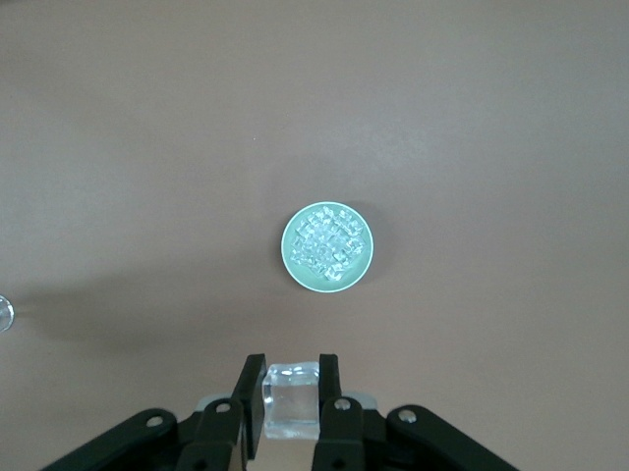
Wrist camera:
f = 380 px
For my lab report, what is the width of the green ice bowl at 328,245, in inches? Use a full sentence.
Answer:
The width of the green ice bowl at 328,245 is 5.3 in.
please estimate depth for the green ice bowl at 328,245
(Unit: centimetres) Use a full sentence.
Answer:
The camera is separated from the green ice bowl at 328,245 by 58.2 cm.
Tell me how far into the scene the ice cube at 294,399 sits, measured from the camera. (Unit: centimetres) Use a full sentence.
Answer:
The distance between the lens and the ice cube at 294,399 is 14.0 cm.
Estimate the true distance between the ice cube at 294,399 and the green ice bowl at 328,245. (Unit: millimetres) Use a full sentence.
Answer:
As the crow flies, the ice cube at 294,399 to the green ice bowl at 328,245 is 445 mm.
